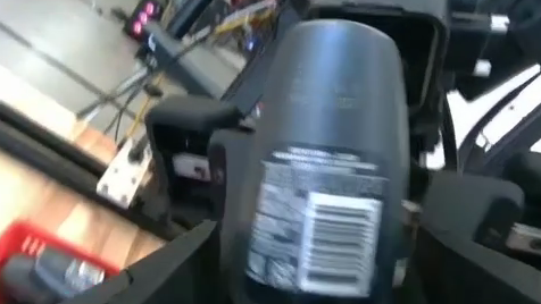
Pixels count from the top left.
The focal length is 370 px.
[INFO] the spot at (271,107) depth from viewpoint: 0.093m
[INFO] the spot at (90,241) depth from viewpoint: 0.521m
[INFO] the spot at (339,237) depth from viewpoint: 0.081m
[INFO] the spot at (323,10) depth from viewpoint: 0.130m
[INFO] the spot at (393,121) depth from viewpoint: 0.086m
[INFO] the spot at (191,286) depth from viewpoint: 0.082m
